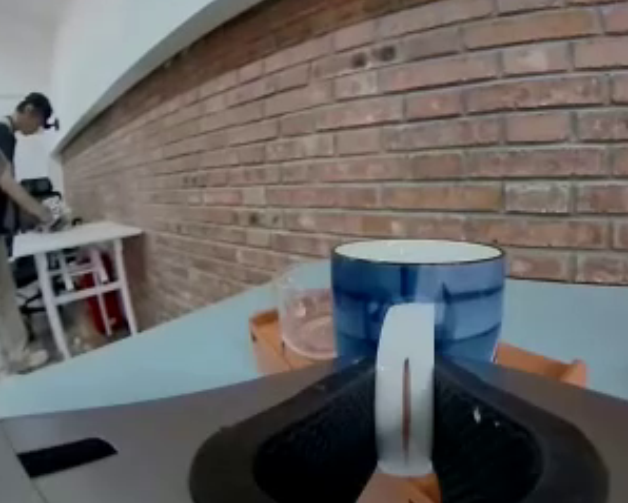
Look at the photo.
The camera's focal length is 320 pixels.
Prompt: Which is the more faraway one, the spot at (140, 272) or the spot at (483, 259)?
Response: The spot at (140, 272), it's more distant.

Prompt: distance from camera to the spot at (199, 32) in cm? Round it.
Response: Depth: 87 cm.

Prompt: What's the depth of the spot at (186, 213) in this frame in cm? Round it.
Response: It's roughly 123 cm from the lens.

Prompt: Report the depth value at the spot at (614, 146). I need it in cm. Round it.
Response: Roughly 32 cm.

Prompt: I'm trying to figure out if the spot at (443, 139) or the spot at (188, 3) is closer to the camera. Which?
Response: The spot at (443, 139) is closer to the camera.

